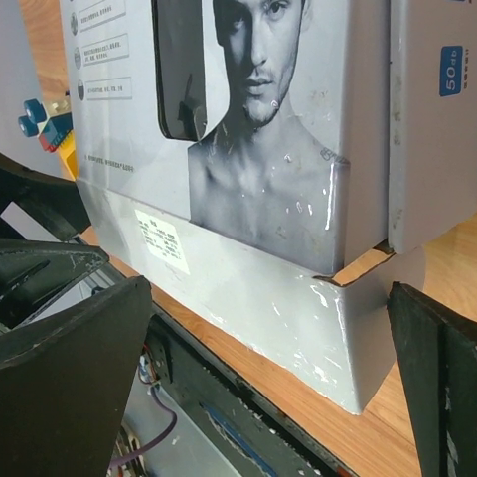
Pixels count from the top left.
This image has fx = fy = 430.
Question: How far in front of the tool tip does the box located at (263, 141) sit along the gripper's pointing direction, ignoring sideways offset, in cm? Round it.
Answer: 4

